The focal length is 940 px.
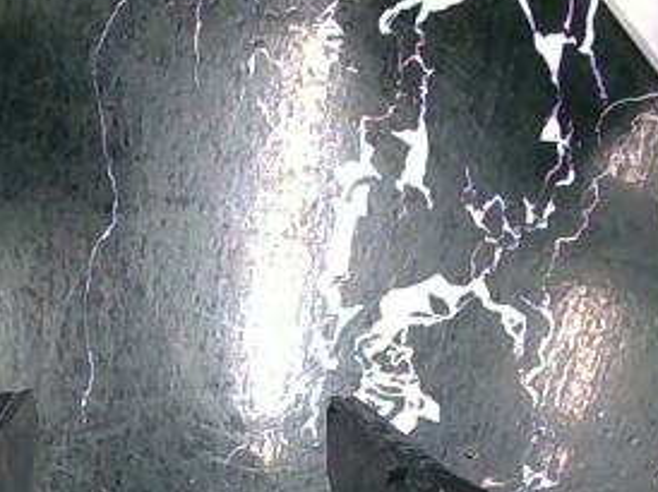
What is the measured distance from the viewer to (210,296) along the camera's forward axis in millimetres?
236

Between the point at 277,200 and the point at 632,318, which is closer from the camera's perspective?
the point at 277,200

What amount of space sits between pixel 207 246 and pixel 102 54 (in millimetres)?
53

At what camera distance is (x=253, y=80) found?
224 millimetres

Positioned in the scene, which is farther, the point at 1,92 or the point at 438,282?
the point at 438,282

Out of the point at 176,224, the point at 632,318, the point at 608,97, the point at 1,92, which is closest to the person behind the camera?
the point at 1,92

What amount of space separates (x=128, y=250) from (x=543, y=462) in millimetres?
138

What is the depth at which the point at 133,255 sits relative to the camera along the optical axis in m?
0.227

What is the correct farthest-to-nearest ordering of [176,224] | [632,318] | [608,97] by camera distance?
[632,318]
[608,97]
[176,224]

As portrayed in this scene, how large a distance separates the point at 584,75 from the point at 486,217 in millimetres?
42

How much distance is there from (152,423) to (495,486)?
0.340 feet

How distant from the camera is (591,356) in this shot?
0.273 meters

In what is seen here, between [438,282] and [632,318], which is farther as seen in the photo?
[632,318]

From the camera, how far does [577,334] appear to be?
0.886 feet

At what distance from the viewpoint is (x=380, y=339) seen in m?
0.253

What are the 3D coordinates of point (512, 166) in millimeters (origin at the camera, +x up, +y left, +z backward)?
(20, -46, -250)

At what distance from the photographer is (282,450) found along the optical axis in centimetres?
25.5

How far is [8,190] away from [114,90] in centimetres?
3.4

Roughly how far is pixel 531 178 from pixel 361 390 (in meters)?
0.071

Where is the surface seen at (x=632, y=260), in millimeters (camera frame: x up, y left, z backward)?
(-4, -81, -268)

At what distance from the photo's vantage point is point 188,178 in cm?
22.6

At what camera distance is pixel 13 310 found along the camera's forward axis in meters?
0.223

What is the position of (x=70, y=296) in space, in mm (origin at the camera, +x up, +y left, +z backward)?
(-12, 64, -226)
